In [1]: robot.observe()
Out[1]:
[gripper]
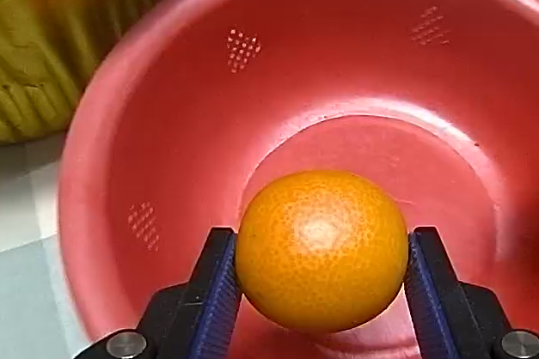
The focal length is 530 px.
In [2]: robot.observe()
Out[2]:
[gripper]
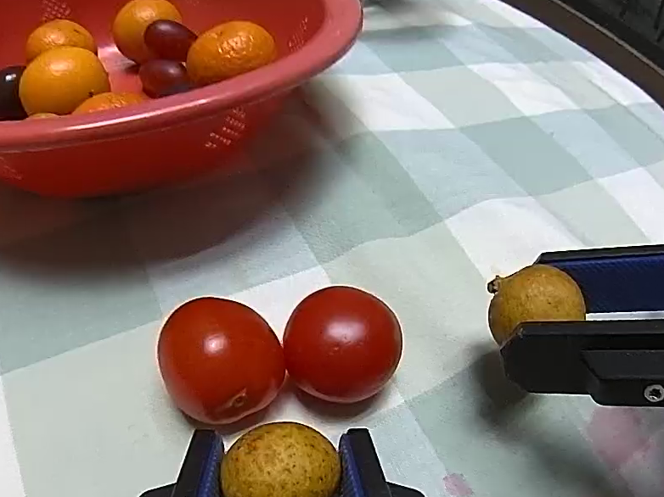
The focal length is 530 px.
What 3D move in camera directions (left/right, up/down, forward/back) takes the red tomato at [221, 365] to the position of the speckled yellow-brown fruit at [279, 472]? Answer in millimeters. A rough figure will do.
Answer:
right: 13 millimeters; down: 22 millimeters; back: 12 millimeters
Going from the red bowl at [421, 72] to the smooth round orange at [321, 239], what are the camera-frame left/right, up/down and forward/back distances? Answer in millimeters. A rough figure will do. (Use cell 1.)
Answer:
left: 42 millimeters; down: 41 millimeters; back: 120 millimeters
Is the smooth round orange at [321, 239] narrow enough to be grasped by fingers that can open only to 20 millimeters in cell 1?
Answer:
no
